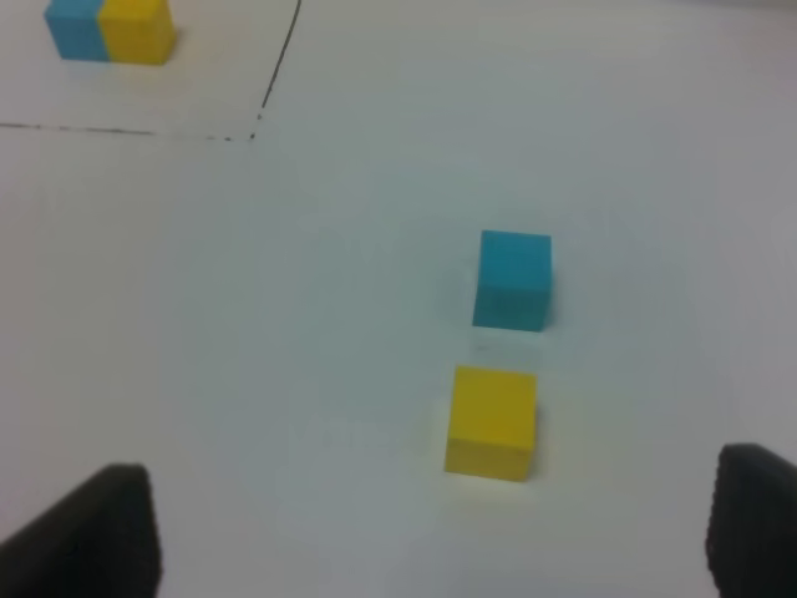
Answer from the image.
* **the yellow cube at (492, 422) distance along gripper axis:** 20.3 cm
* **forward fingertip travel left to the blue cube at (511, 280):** 27.6 cm
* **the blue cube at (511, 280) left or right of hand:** right
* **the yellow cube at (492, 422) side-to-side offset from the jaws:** 4.6 cm to the right
